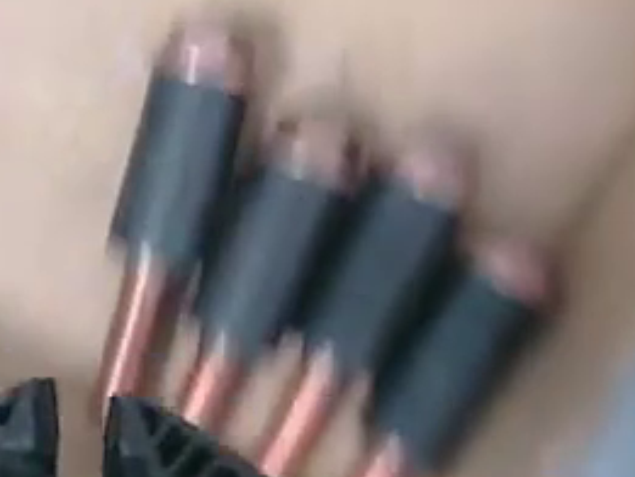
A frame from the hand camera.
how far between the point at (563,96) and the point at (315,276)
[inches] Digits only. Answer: 2.6
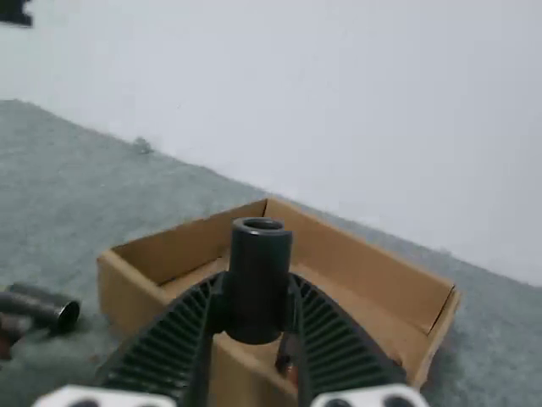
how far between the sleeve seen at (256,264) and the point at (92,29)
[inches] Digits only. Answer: 22.2
